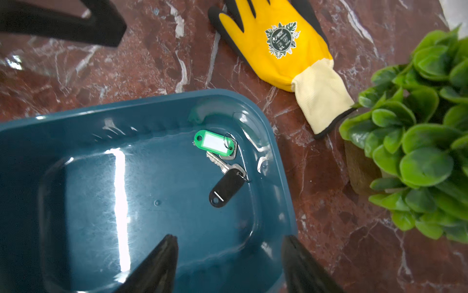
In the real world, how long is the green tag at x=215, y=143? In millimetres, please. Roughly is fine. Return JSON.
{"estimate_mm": 48}

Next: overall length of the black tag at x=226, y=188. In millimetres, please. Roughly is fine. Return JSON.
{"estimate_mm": 48}

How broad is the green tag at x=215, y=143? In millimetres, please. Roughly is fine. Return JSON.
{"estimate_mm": 21}

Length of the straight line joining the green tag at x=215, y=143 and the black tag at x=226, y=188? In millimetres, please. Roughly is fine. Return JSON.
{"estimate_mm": 50}

